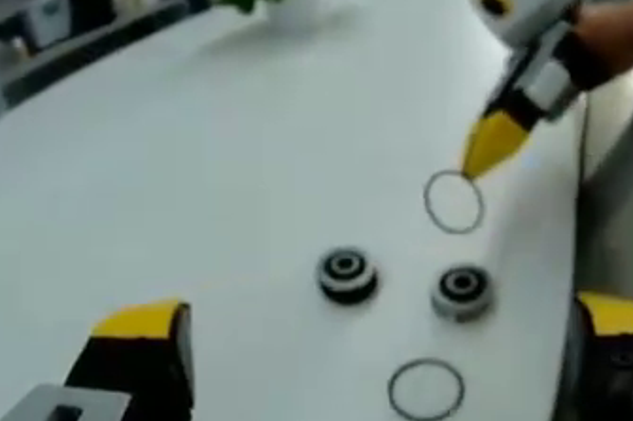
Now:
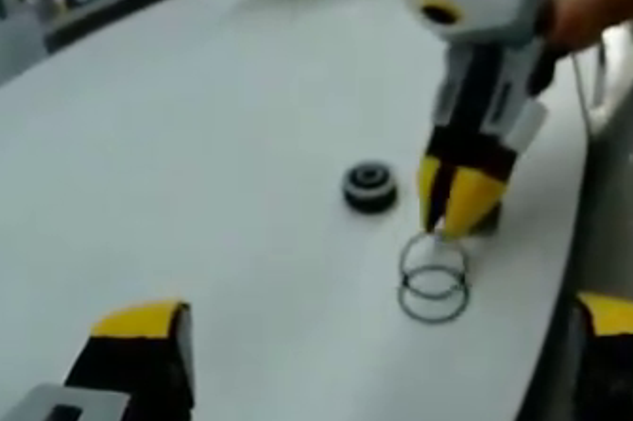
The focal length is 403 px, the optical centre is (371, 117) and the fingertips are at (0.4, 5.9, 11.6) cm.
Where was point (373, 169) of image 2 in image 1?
[348, 258]
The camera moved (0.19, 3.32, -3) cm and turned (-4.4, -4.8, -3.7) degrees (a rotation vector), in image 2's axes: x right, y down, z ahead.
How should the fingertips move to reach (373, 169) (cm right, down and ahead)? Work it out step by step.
In image 1: (348, 258)
Lens distortion: too large to triangulate
Depth by eye ≈ 31.3 cm
Right of the camera = (x - centre x) · depth / focal length = (373 - 371) · 31.3 / 403 = 0.2 cm
Down from the camera = (y - centre y) · depth / focal length = (169 - 117) · 31.3 / 403 = 4.0 cm
From the fingertips = (right, down, depth) - fingertips = (0.2, 4.0, 31.3) - (0.4, 5.9, 11.6) = (-0.2, -1.9, 19.7) cm
Between the fingers? no
